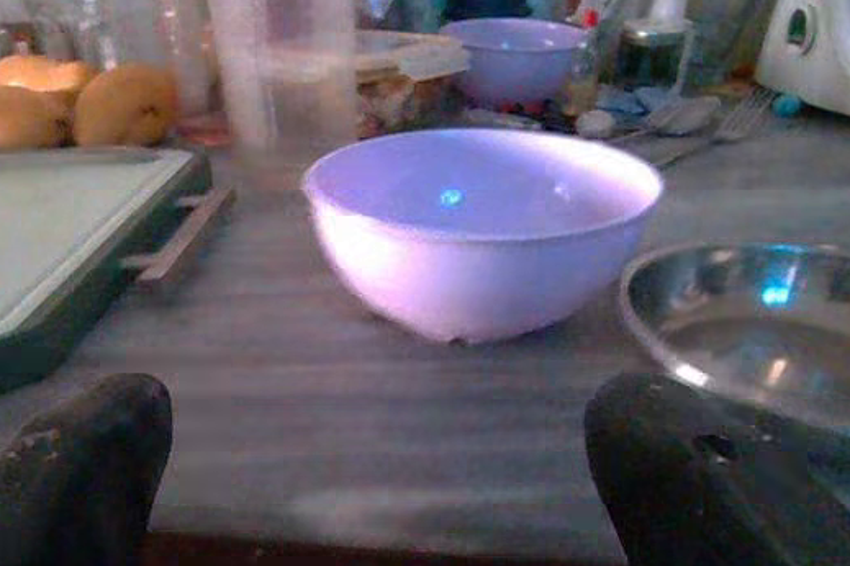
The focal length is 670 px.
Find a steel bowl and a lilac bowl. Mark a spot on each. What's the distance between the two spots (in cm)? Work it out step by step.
Steel bowl: at (749, 323), depth ≈ 25.6 cm
Lilac bowl: at (493, 265), depth ≈ 21.7 cm
Offset across the image ≈ 11.0 cm
Depth offset = 25.6 − 21.7 = 3.9 cm
Straight-line distance = √(offset across the image² + depth offset²) = √(11.0² + 3.9²) = 11.7 cm
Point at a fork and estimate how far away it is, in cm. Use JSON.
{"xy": [741, 120], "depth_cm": 51.9}
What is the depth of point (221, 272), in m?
0.344
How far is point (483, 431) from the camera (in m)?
0.229
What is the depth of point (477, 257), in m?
0.215
